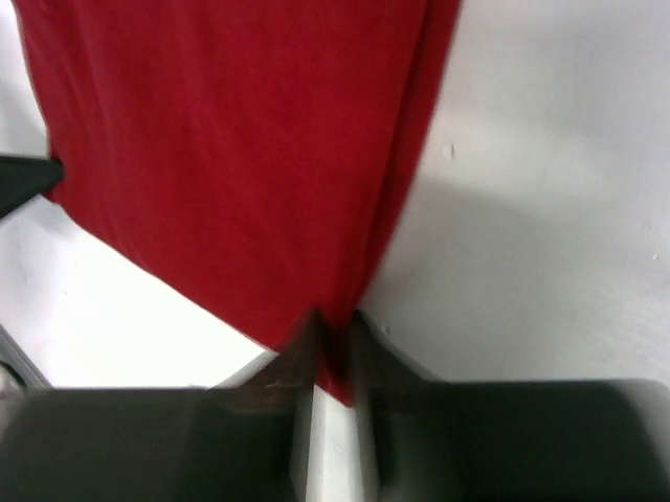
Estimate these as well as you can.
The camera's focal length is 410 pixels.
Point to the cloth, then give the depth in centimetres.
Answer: (241, 157), 16 cm
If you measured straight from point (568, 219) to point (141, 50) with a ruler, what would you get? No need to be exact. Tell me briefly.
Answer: 19 cm or so.
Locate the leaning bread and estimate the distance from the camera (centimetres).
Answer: I'd need a view that shows the leaning bread, and this one doesn't.
